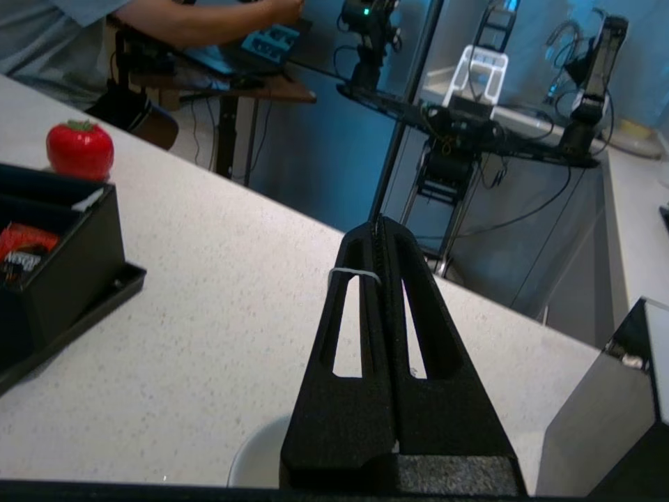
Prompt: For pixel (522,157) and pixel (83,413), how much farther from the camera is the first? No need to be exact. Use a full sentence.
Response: The extra depth of pixel (522,157) over pixel (83,413) is 0.97 m.

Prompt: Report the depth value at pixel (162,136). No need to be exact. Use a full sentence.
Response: Pixel (162,136) lies at roughly 1.46 m from the camera.

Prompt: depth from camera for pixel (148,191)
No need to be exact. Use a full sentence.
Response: Judging by eye, pixel (148,191) is 0.59 m from the camera.

